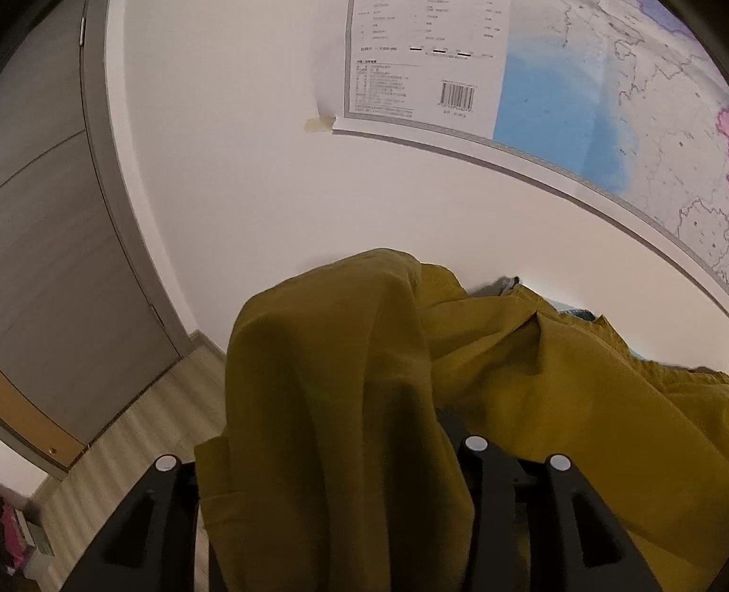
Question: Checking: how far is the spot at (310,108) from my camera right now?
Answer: 10.2 inches.

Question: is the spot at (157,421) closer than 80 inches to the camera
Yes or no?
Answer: Yes.

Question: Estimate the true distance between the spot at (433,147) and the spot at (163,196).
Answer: 27.0 inches.

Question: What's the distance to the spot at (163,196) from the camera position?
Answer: 23.0 inches.

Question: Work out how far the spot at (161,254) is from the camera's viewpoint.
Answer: 30.1 inches.

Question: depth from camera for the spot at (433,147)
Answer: 8.8 inches.

